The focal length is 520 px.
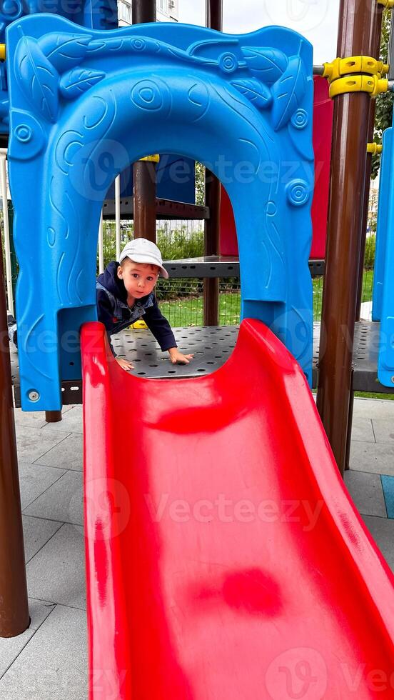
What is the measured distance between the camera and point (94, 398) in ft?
4.94

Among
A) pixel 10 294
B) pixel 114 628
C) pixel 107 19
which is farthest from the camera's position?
pixel 10 294

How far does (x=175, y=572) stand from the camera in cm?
135

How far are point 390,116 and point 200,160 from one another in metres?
6.80

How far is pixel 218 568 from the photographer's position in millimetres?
1383

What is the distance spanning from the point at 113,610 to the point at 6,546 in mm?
926

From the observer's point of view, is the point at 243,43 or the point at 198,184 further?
the point at 198,184

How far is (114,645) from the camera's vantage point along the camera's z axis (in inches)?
39.9

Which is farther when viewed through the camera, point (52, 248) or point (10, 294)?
point (10, 294)

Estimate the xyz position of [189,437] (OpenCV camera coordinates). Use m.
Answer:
(-0.03, 0.29, 1.74)

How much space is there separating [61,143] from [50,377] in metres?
0.79

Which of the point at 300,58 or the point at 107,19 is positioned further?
the point at 107,19

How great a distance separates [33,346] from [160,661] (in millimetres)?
1067

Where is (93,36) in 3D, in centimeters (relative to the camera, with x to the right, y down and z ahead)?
(-35, -106, 175)

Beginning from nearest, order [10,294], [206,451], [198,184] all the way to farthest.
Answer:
[206,451] < [10,294] < [198,184]

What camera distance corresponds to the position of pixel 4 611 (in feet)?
6.04

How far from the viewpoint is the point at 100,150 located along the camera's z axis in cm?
179

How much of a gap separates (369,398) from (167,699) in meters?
3.85

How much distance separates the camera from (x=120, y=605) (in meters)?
1.08

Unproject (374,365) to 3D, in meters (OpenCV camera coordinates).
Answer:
(0.72, 0.06, 2.10)

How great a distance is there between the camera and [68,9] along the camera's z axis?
8.17 ft

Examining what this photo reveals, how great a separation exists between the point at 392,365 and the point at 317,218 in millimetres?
2139

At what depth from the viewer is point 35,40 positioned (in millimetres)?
1686
